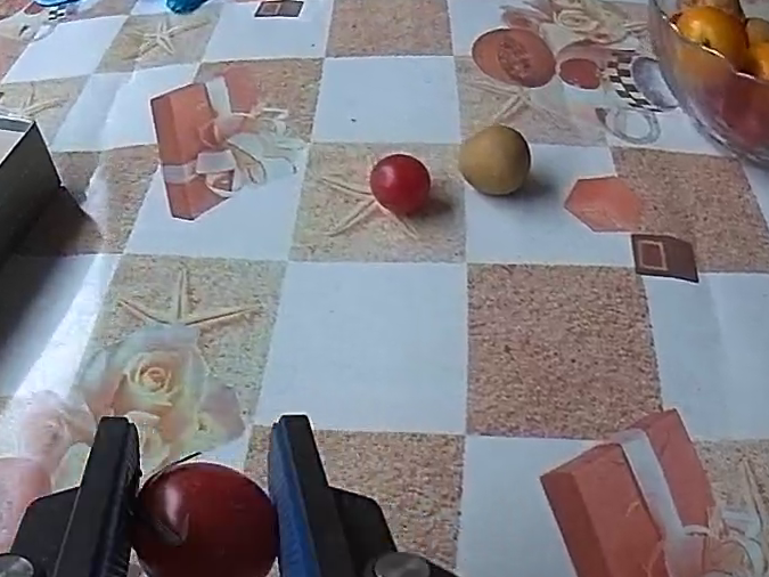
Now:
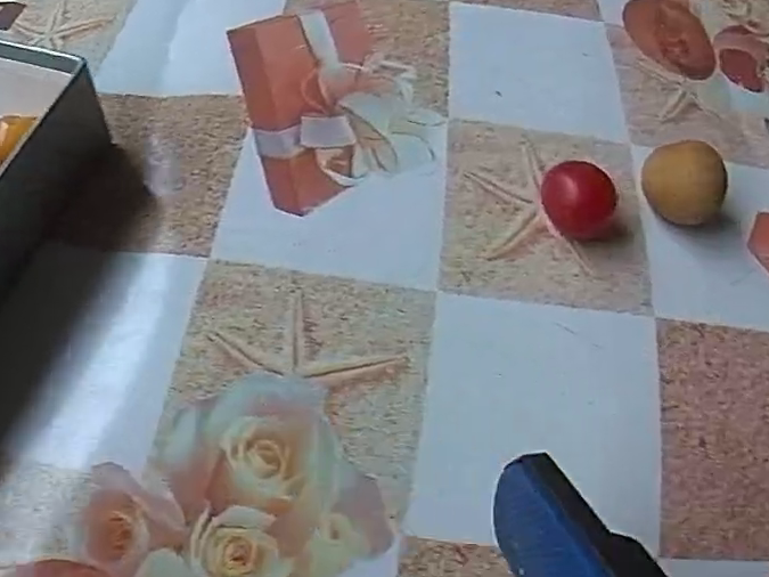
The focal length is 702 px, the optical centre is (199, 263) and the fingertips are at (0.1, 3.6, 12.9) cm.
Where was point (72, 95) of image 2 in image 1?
[24, 147]
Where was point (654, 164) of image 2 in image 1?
[466, 150]
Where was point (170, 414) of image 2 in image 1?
[89, 355]
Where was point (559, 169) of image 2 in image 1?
[383, 162]
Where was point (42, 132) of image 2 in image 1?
[1, 173]
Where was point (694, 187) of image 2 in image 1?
[492, 161]
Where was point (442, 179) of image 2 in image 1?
[299, 185]
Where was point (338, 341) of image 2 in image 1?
[211, 299]
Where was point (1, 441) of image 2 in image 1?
out of view
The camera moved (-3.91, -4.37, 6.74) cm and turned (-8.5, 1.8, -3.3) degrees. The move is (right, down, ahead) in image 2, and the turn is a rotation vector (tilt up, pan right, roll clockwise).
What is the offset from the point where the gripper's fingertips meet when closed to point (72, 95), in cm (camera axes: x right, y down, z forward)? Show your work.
Same point in image 1: (24, 147)
Lens distortion: small
Without the rotation = (24, 147) rotated by (8.5, -1.8, 3.3) degrees = (4, 24)
Shift in y = 24 - 95 = -71 px
Pixels from centre = 24 - 263 = -239 px
Depth = (focal length * move down - pixels from centre * move ahead) / shift = (702 * (-4.37) - (-239) * 6.74) / (-71) = (-3067.74 - (-1610.86)) / (-71) = -1456.88 / (-71) = 20.5 cm
Right of the camera ~ -3.8 cm
Down from the camera ~ -5.1 cm
From the fingertips = (right, down, depth) - fingertips = (-3.8, -5.1, 20.5) - (0.1, 3.6, 12.9) = (-3.9, -8.7, 7.6) cm
Would closing now pinch that exact spot? no
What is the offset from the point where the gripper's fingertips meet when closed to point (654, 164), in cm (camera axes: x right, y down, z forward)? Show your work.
Same point in image 1: (466, 150)
Lens distortion: too large to triangulate
Depth by eye ~ 17.2 cm
Right of the camera ~ 13.3 cm
Down from the camera ~ -2.9 cm
From the fingertips = (right, down, depth) - fingertips = (13.3, -2.9, 17.2) - (0.1, 3.6, 12.9) = (13.2, -6.5, 4.3) cm
Would closing now pinch that exact spot? no
